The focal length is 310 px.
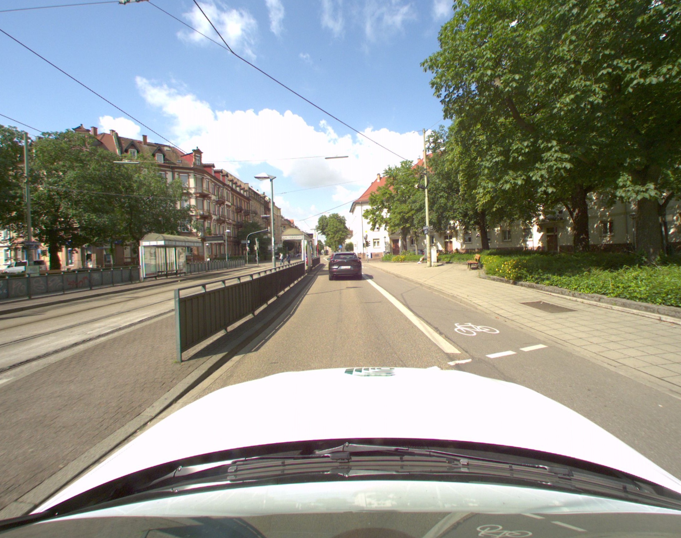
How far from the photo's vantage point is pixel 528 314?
21.7 feet

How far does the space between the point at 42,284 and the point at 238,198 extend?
63.1m

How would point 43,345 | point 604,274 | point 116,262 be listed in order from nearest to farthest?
point 43,345, point 604,274, point 116,262

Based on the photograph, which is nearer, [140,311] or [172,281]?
[140,311]

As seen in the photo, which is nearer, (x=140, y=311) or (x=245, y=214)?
(x=140, y=311)

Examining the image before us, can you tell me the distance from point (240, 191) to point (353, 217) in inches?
1192

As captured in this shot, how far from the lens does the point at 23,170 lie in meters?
24.8

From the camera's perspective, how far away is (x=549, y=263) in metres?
11.7

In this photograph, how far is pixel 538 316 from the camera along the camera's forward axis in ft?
20.9

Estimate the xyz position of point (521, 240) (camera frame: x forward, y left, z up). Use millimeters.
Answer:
(39120, -24459, 3766)

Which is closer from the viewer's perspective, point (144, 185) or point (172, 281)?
point (172, 281)

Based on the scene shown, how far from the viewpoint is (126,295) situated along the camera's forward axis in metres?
13.9

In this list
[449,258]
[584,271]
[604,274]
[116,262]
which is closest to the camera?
[604,274]

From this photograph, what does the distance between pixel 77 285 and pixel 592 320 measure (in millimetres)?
19136

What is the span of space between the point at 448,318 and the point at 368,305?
2474mm

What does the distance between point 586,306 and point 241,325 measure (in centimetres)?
769

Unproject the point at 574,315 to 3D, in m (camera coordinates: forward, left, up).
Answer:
(6.17, -4.97, -0.98)

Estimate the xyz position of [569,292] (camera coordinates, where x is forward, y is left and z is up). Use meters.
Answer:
(7.78, -6.14, -0.62)

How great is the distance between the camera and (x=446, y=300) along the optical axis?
29.6ft

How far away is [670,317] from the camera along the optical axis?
524 centimetres

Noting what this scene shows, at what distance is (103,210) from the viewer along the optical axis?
28.4m

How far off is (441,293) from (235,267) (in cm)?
3092

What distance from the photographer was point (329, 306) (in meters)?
8.71
